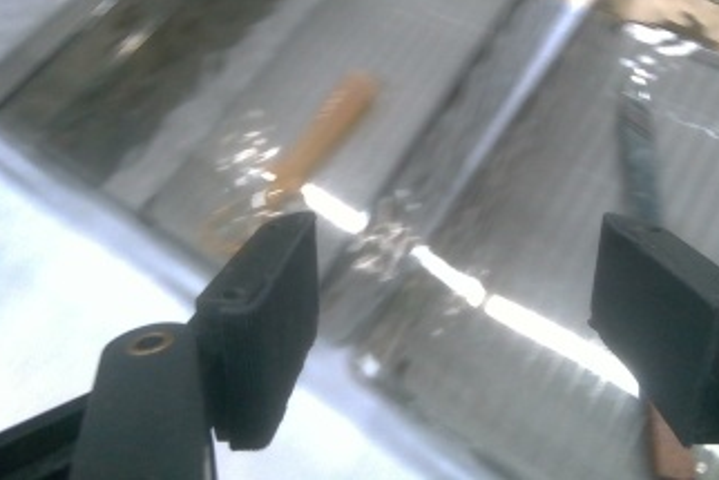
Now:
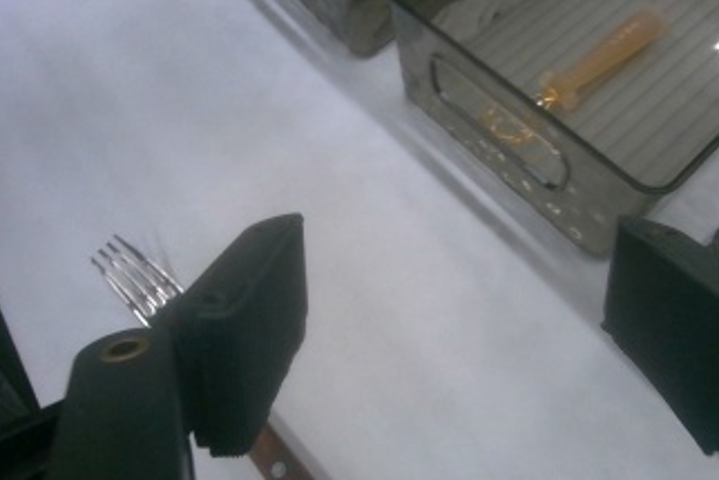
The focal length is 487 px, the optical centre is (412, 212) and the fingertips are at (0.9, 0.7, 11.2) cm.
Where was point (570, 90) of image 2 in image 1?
[295, 173]
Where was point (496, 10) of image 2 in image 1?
[224, 101]
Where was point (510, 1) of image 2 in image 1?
[234, 88]
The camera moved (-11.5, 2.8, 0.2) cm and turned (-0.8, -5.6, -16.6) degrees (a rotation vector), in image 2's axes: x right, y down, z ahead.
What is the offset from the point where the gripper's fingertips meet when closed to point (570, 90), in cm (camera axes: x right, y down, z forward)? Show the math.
Same point in image 1: (295, 173)
Lens distortion: small
Without the rotation = (295, 173) rotated by (0.8, 5.6, 16.6) degrees = (360, 142)
Disparity in x = 360 - 570 = -210 px
Pixels from centre = 360 - 412 = -52 px
Depth = (focal length × move right - pixels from centre × move ahead) / disparity = (487 × (-11.5) - (-52) × 0.2) / (-210) = (-5600.5 - (-10.4)) / (-210) = -5590.1 / (-210) = 26.6 cm
Right of the camera = (x - centre x) × depth / focal length = (570 - 412) × 26.6 / 487 = 8.6 cm
Down from the camera = (y - centre y) × depth / focal length = (90 - 212) × 26.6 / 487 = -6.7 cm
From the fingertips = (right, down, depth) - fingertips = (8.6, -6.7, 26.6) - (0.9, 0.7, 11.2) = (7.7, -7.4, 15.4) cm
Is that point where the fingertips would close? no
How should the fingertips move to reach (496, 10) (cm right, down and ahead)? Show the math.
Same point in image 1: (224, 101)
Lens distortion: small
Without the rotation = (224, 101) rotated by (0.8, 5.6, 16.6) degrees = (315, 56)
Disparity in x = 315 - 496 = -181 px
Pixels from centre = 315 - 412 = -97 px
Depth = (focal length × move right - pixels from centre × move ahead) / disparity = (487 × (-11.5) - (-97) × 0.2) / (-181) = (-5600.5 - (-19.4)) / (-181) = -5581.1 / (-181) = 30.8 cm
Right of the camera ≈ 5.4 cm
Down from the camera ≈ -12.9 cm
From the fingertips = (right, down, depth) - fingertips = (5.4, -12.9, 30.8) - (0.9, 0.7, 11.2) = (4.5, -13.6, 19.6) cm
Is that point where the fingertips would close? no
